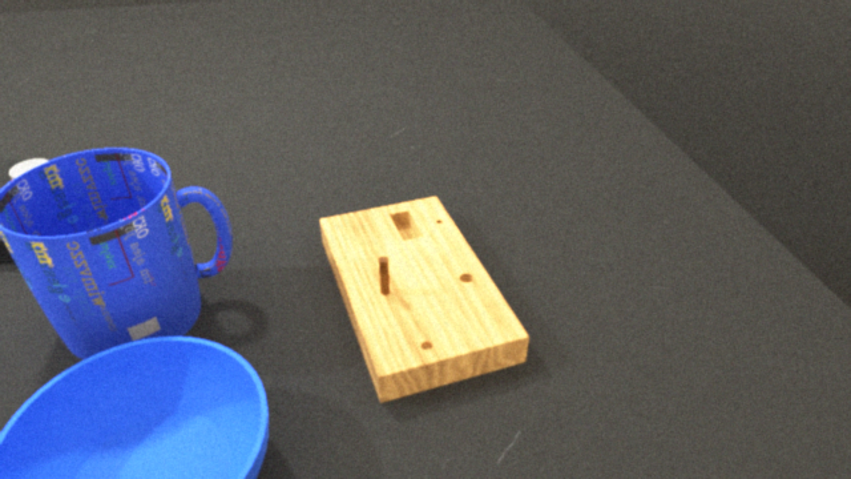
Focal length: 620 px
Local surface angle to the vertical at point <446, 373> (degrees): 0
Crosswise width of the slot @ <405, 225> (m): 0.017
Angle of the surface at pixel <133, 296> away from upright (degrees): 2
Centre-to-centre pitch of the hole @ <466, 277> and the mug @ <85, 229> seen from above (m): 0.231
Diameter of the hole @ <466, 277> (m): 0.010
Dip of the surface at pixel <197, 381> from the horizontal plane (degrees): 52
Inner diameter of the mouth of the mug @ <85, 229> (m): 0.094
